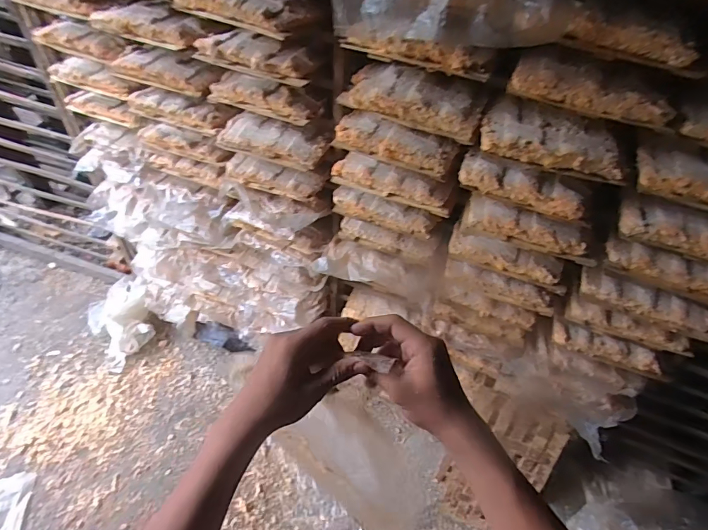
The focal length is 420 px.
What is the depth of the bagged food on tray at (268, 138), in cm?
89.6
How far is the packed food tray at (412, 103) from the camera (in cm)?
73.5
